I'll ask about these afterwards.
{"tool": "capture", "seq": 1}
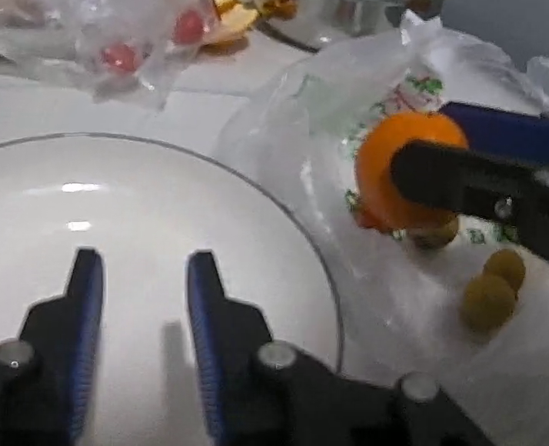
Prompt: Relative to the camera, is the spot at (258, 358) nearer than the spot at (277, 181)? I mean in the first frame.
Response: yes

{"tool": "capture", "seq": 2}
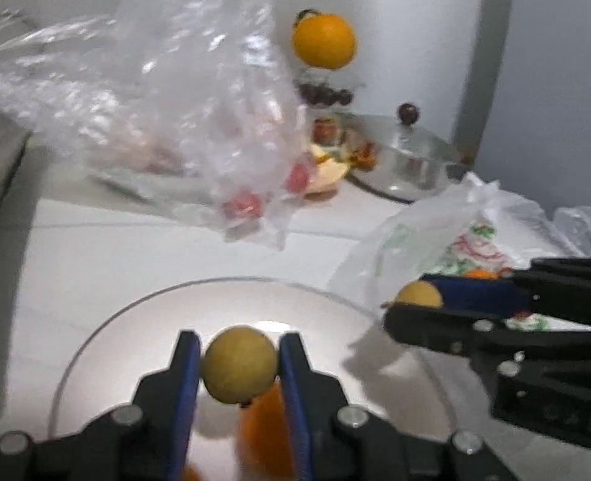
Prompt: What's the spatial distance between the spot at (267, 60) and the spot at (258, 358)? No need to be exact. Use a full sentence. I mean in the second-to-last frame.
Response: Between the spot at (267, 60) and the spot at (258, 358), the distance is 35 centimetres.

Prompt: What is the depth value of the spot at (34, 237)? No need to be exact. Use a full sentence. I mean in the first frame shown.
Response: The distance between the lens and the spot at (34, 237) is 18 centimetres.

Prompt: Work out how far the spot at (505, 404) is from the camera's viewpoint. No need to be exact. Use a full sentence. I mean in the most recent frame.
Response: The camera is separated from the spot at (505, 404) by 9 centimetres.

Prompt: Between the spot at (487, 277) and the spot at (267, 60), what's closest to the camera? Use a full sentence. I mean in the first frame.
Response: Of the spot at (487, 277) and the spot at (267, 60), the lower depth value goes to the spot at (487, 277).

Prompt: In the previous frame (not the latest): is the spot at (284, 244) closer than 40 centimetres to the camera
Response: yes

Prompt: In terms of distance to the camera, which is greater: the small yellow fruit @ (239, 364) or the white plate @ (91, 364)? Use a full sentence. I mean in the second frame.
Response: Depth comparison of the small yellow fruit @ (239, 364) and the white plate @ (91, 364): the farther is the white plate.

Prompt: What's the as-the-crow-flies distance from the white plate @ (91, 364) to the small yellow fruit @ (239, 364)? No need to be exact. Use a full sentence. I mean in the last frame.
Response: A straight line from the white plate @ (91, 364) to the small yellow fruit @ (239, 364) would be 8 centimetres long.

